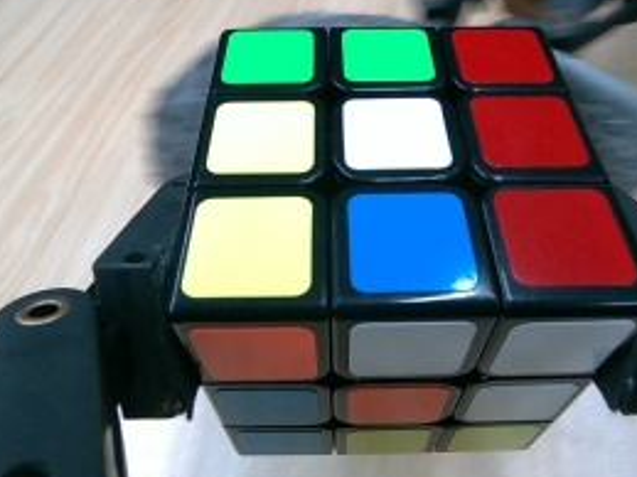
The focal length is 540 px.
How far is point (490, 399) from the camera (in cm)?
8.8
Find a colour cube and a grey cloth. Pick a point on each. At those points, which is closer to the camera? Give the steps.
Colour cube: pixel (414, 291), depth ≈ 6.9 cm
Grey cloth: pixel (621, 114), depth ≈ 11.4 cm
Comparison: 6.9 < 11.4
Closer: colour cube
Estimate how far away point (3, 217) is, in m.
0.30
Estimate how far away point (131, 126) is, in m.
0.33
